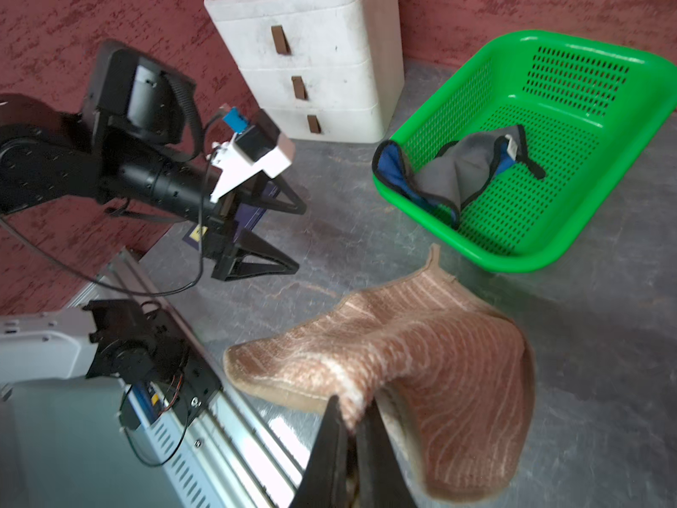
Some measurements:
70 cm — is the spot at (642, 234) closer than that to the camera? Write 1 for yes and 0 for no.
Answer:
1
Is it the case that the spot at (605, 105) lies farther from the camera than the spot at (629, 240)? Write 1 for yes and 0 for no.
Answer:
1
what is distance of the spot at (183, 349) to the camera
In cm, please. Leave out the unit.
Answer:
47.1
Can you see whether the spot at (387, 449) or the spot at (587, 405) is farther from the camera?
Answer:
spot at (587, 405)
So is the spot at (578, 421) further from the camera than 20 cm, would you say? Write 1 for yes and 0 for no.
Answer:
1
What's the straight distance from the spot at (642, 234) over to the spot at (629, 240)? In cm, please. Leave out the unit.
Answer:
1.9
Based on this photo, what's the distance between the spot at (183, 349) and the spot at (605, 105)? In cm, please. Leave out the unit.
Answer:
76.5
